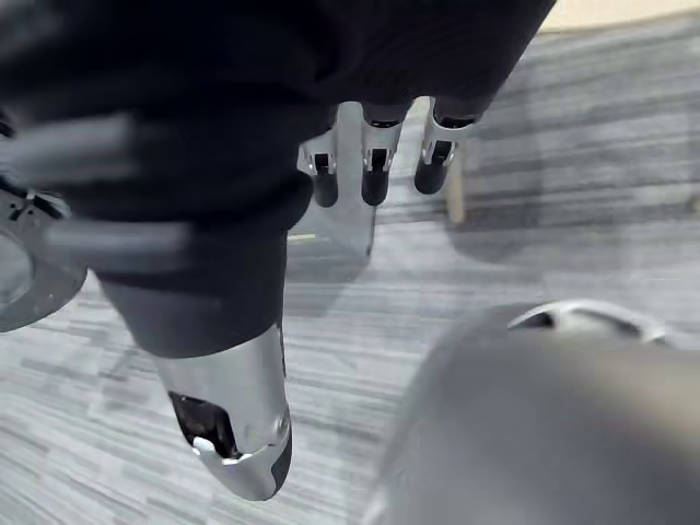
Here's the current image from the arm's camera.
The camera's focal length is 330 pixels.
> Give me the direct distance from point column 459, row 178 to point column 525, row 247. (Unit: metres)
0.18
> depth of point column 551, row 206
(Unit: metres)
0.56
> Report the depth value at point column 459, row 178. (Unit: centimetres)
64
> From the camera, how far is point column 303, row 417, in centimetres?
66
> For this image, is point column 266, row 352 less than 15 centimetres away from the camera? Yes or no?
Yes.
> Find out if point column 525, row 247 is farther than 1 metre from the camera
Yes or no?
No.
